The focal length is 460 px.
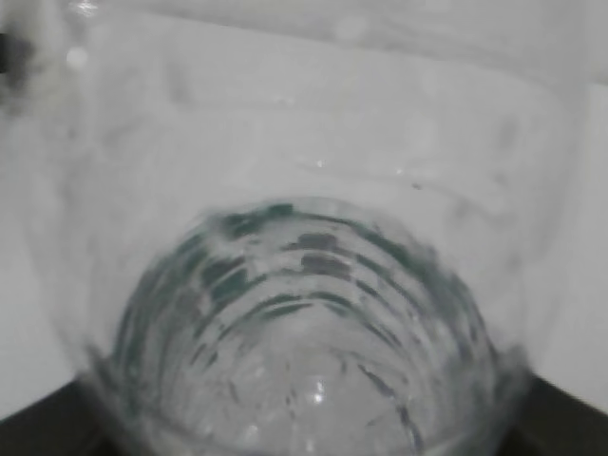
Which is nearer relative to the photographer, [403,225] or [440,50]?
[403,225]

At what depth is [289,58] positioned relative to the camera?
452 millimetres

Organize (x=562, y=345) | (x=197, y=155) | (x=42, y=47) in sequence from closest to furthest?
(x=562, y=345), (x=197, y=155), (x=42, y=47)

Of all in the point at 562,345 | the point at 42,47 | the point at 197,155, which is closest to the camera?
the point at 562,345

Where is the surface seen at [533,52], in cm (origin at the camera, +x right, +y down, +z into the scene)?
(20.8, -14.5, 43.1)

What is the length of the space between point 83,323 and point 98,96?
0.234 meters

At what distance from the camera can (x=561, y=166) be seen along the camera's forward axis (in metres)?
0.322

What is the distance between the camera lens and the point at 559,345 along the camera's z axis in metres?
0.218

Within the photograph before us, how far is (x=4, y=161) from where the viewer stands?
0.323m

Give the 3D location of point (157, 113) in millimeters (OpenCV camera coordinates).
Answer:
(-119, -78, 373)

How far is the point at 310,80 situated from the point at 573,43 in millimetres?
234

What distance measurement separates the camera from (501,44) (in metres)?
0.436

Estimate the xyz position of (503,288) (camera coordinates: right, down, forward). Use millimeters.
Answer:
(103, 40, 243)

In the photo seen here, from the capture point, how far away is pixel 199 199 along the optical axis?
0.966 feet

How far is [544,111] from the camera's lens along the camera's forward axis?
0.378m

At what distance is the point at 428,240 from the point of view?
0.269 m

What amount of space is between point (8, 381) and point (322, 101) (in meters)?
0.288

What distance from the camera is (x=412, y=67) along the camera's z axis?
17.22 inches

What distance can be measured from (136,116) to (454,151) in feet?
0.804

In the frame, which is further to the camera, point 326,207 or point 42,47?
point 42,47

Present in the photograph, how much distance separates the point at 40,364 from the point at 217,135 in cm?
19.5

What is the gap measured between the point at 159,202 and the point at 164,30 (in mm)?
287

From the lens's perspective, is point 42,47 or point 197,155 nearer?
point 197,155
